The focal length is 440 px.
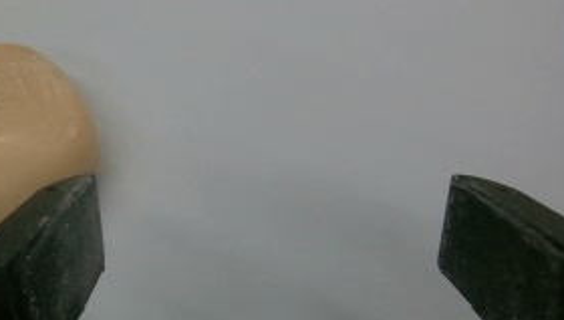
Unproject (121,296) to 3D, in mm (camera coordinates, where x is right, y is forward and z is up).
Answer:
(-47, 124, -40)

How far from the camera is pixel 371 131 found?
179mm

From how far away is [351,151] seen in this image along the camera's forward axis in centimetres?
17.1

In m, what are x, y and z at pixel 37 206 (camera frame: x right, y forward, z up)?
(-0.045, 0.076, -0.008)

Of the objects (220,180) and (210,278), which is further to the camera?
(220,180)

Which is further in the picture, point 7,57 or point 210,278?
point 7,57

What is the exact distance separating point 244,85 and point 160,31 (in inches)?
2.48

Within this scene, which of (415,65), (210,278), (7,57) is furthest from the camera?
(415,65)

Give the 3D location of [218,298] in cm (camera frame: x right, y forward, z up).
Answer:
(-1.9, 12.6, -4.1)

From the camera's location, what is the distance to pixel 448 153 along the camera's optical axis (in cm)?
17.3

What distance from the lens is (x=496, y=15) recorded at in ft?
0.814

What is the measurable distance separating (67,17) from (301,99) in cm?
14.0

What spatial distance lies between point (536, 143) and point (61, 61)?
8.22 inches

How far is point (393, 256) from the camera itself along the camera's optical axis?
0.140 metres

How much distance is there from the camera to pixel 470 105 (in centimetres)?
19.4

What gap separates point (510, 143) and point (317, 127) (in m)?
0.074

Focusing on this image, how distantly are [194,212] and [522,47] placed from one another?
18.1 centimetres

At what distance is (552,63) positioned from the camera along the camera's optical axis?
8.59 inches

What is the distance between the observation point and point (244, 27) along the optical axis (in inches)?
9.01

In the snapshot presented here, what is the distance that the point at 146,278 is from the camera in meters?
0.128

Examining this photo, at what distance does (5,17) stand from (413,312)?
0.245 m

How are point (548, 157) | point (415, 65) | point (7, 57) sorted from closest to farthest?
point (7, 57) < point (548, 157) < point (415, 65)

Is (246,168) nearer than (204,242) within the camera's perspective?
No
